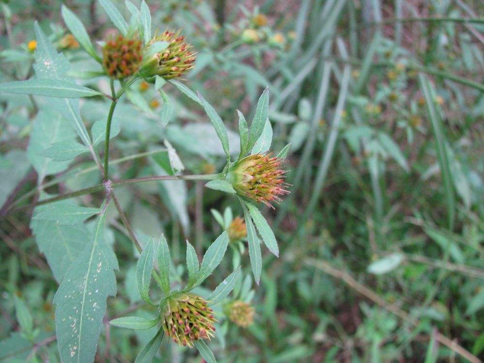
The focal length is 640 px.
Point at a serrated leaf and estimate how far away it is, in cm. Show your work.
Pixel: (145, 270)
Edges: (143, 299), (149, 238)
Apparent size = sqrt((149 - 143)^2 + (299 - 238)^2) = 61 px
Physical size: about 1.6 cm
Depth = focal length * physical size / apparent size = 640 * 1.6 / 61 = 16.8 cm
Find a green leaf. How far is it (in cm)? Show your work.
Pixel: (58, 71)
Edges: (34, 24), (88, 146)
Apparent size = sqrt((88 - 34)^2 + (146 - 24)^2) = 133 px
Physical size: about 4.0 cm
Depth = focal length * physical size / apparent size = 640 * 4.0 / 133 = 19.2 cm
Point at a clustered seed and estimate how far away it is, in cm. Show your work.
Pixel: (259, 178)
Edges: (234, 166), (288, 192)
Apparent size = sqrt((288 - 234)^2 + (192 - 166)^2) = 60 px
Physical size: about 1.7 cm
Depth = focal length * physical size / apparent size = 640 * 1.7 / 60 = 18.1 cm
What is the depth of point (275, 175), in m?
0.184
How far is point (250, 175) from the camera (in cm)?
18.0
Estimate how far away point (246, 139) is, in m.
0.179
